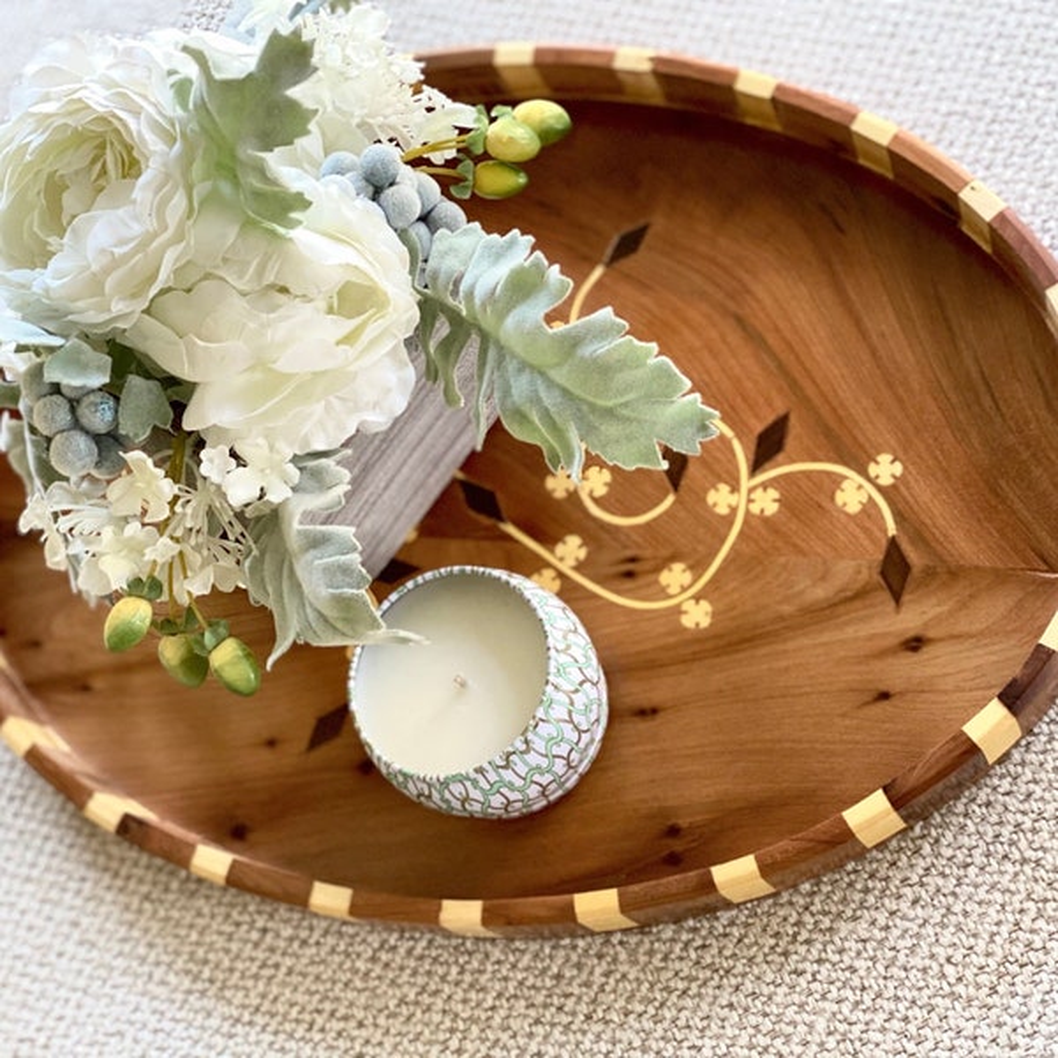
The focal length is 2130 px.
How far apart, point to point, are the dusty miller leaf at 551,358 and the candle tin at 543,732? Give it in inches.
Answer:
Approximately 5in.
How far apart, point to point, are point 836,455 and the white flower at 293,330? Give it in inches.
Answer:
Approximately 8in.
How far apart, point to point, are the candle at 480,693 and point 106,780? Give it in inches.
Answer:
Approximately 6in.
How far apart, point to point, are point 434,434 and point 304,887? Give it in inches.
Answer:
Approximately 6in.
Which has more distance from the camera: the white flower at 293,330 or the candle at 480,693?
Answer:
The candle.
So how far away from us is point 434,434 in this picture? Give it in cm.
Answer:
Approximately 69cm.
